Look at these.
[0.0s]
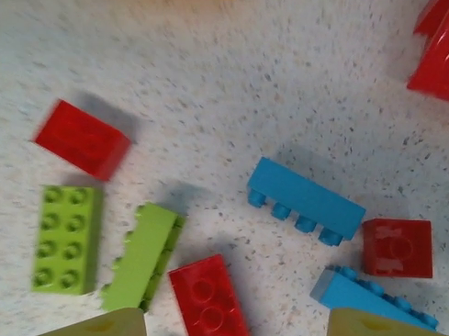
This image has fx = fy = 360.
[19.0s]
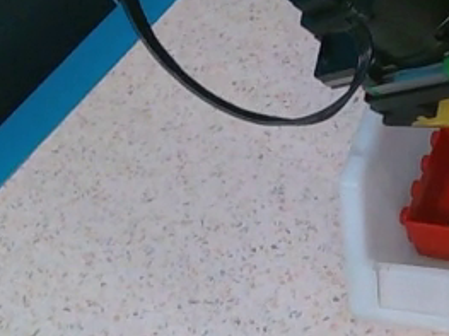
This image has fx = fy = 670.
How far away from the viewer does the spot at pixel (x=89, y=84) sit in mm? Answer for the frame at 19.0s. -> Depth: 570 mm.
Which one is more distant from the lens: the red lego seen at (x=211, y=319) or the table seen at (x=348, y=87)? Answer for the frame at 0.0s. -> The table is deeper.
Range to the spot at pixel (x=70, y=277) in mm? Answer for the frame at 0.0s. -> Roughly 204 mm.
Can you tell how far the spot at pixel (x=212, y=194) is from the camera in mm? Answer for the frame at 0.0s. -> Estimated at 230 mm.
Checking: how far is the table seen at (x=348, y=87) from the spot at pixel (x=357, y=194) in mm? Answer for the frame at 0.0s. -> Estimated: 72 mm.
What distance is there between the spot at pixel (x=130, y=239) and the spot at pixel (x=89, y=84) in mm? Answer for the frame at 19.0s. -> My estimate is 185 mm.
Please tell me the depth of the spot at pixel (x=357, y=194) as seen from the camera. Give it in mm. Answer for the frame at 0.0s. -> 223 mm from the camera.
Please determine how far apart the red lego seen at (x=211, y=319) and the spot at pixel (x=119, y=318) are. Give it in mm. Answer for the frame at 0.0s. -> ~125 mm
